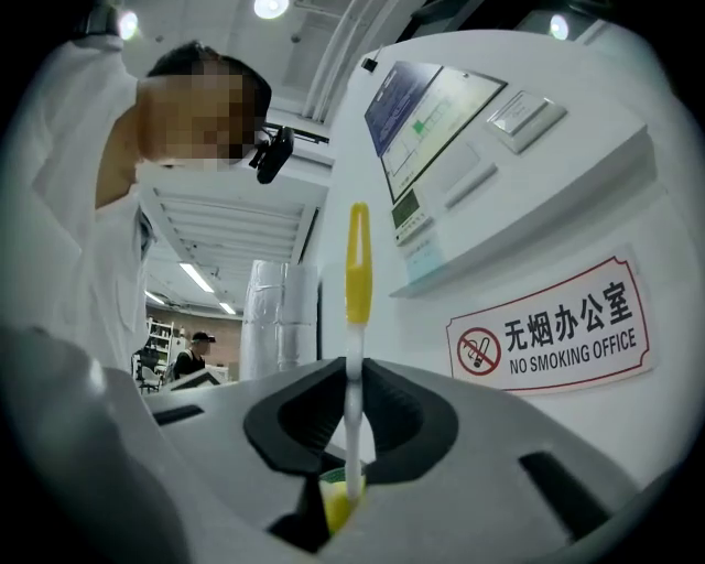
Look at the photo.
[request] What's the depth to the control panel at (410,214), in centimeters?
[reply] approx. 26.7 cm
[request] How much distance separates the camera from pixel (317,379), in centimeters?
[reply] approx. 7.5 cm
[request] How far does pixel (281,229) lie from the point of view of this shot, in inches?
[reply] approx. 77.9 in
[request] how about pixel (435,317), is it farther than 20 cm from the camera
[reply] yes
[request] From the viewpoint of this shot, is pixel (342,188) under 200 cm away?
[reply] yes
